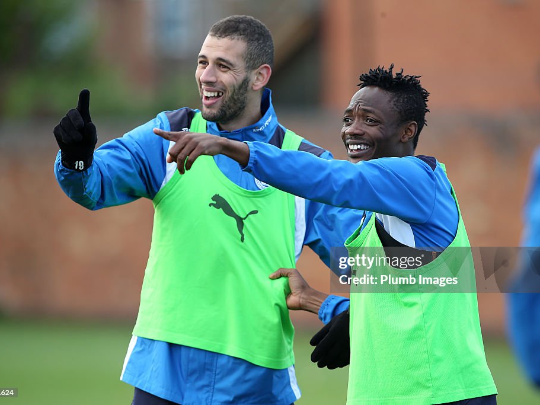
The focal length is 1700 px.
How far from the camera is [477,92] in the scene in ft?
127

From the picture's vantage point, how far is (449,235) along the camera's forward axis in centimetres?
750

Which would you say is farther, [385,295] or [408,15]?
[408,15]

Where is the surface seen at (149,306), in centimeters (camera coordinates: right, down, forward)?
(-63, 54, 880)

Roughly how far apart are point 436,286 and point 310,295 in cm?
130

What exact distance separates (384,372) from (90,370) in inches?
679

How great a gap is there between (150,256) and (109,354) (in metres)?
18.0

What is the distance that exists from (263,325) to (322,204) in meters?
0.84

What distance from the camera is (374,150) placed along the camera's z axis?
795 cm

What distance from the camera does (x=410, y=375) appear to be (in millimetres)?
7226

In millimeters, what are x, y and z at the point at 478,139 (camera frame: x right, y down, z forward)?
(3760, -1146, 30639)

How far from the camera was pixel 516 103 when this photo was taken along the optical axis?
37.8 meters

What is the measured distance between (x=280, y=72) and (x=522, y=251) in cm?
4848

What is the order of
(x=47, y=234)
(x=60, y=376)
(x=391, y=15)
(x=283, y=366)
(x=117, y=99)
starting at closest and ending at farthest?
(x=283, y=366) → (x=60, y=376) → (x=47, y=234) → (x=391, y=15) → (x=117, y=99)

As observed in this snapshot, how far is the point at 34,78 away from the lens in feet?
142

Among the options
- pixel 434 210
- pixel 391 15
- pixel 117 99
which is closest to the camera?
pixel 434 210

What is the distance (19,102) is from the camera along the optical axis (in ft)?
137

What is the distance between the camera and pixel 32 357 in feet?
85.0

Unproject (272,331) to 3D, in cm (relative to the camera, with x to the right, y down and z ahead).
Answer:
(1, 66, 864)

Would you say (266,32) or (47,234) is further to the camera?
(47,234)

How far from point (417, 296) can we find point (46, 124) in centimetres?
2957

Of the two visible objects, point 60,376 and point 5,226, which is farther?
point 5,226

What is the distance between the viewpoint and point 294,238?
30.1 feet
